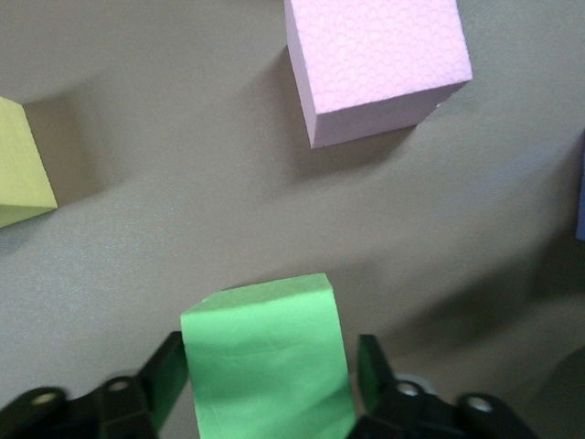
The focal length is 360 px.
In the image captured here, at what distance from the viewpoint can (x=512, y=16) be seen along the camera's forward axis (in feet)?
0.626

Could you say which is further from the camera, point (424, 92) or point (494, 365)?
point (494, 365)

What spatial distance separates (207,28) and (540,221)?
21.0 cm

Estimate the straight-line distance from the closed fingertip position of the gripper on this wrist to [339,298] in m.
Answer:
0.050

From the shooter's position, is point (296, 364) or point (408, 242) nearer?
point (296, 364)

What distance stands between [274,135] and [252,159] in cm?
1.8

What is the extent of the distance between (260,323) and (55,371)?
0.468 ft

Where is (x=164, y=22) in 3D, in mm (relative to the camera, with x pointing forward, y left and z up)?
(192, 72, 110)

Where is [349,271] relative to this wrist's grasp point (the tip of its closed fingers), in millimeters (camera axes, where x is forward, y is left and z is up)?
(29, -40, 36)

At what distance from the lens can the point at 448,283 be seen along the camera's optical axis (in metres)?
0.193

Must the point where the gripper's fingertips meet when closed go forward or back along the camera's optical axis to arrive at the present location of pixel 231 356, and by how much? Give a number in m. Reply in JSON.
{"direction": "back", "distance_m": 0.032}

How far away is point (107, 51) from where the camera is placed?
0.193 meters

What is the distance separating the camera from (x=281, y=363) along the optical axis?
13.3 cm

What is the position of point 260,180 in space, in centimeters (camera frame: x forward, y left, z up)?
(19.3, 1.9, 2.3)

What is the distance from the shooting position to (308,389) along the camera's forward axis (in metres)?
0.132

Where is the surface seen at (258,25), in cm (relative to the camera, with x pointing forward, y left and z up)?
(19.2, 2.0, 10.8)

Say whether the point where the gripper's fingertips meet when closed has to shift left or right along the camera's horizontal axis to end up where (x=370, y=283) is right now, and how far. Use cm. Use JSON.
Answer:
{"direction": "right", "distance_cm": 5.1}

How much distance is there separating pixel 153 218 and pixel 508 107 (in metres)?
0.203

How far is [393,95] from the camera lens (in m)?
0.131

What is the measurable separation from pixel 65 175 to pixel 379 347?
0.186 metres

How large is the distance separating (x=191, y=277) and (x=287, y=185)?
2.87 inches

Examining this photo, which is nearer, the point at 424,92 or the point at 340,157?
the point at 424,92

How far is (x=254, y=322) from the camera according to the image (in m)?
0.133

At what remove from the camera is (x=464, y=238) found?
0.193 m

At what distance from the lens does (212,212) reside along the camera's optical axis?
19.4cm
